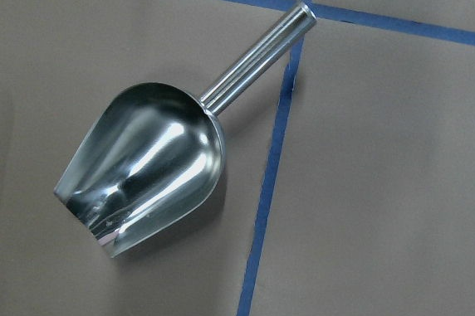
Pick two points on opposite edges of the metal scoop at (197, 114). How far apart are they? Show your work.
Real span: about 23.0 cm
Edge pixels: (81, 220), (311, 12)
Span in the image = sqrt((311 - 81)^2 + (220 - 12)^2) = 310 px
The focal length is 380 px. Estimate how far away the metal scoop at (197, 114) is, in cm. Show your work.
Distance = focal length * real span / span in the image = 380 * 23.0 / 310 = 28.2 cm
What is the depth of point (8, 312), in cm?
32.7
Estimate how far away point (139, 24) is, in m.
0.309
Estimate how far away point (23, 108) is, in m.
0.317
